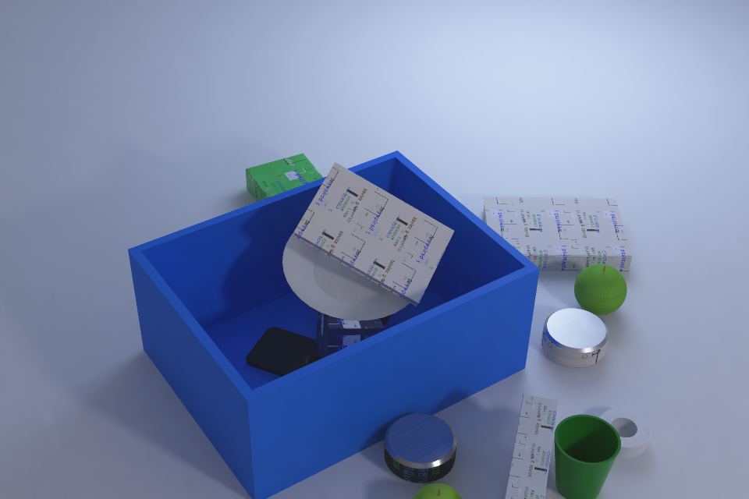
Query: Say how far the can at (574, 337) is from the book at (562, 231). (in centimetres)
Result: 23 centimetres
Query: How do point (435, 20) and the book at (562, 231) compare, which is closer to the camera?
Result: the book at (562, 231)
Query: The can at (574, 337) is how far from the camera? (in centimetres)
Result: 144 centimetres
Query: distance from point (244, 371) to point (609, 452)? (in centimetres)
Result: 47 centimetres
